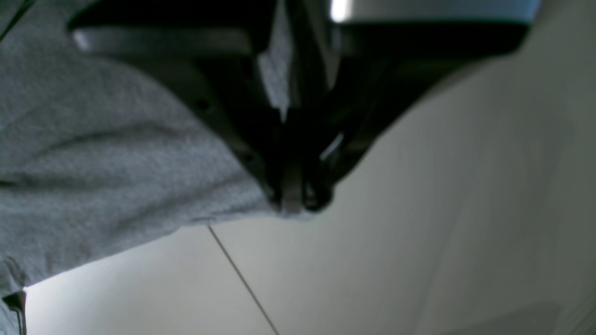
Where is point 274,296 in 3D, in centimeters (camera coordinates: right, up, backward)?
(-2.3, -12.6, -23.7)

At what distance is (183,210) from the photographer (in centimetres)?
19.6

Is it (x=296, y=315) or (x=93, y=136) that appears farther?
(x=296, y=315)

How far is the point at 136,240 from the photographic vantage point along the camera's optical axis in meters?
0.208

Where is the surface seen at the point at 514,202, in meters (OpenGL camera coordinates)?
(0.170, -0.028, -0.196)

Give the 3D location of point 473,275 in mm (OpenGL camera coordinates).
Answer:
(155, -96, -221)

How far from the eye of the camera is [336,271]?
226 millimetres

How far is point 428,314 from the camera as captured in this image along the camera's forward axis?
239 millimetres

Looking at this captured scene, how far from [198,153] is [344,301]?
0.635ft

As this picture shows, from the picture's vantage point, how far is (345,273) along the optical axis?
0.226 meters

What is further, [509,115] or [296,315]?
[296,315]

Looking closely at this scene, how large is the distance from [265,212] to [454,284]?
0.601ft

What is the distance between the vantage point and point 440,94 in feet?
0.566

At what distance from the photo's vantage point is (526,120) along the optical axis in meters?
0.176

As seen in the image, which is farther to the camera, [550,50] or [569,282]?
[569,282]

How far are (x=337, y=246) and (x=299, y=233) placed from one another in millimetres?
37

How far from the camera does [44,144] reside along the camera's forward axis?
0.570ft

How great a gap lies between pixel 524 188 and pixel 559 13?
124 mm

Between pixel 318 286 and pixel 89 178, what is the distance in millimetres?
207

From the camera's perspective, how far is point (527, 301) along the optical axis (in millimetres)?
229

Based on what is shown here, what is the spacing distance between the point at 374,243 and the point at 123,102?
0.726 ft
